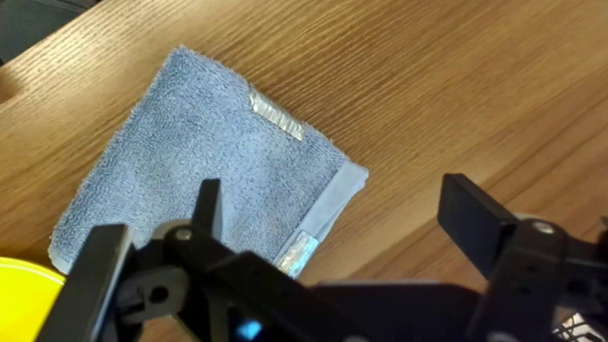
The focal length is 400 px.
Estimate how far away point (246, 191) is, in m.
0.30
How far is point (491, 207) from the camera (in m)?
0.13
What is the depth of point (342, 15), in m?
0.30
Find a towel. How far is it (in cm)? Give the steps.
Position in the image: (204, 130)
Opposite edges: (108, 145), (298, 274)
Apparent size = √((298 - 108)² + (274 - 145)²) = 230 px
Actual size ≈ 17.2 cm
Depth = focal length × actual size / apparent size = 400 × 17.2 / 230 = 29.9 cm
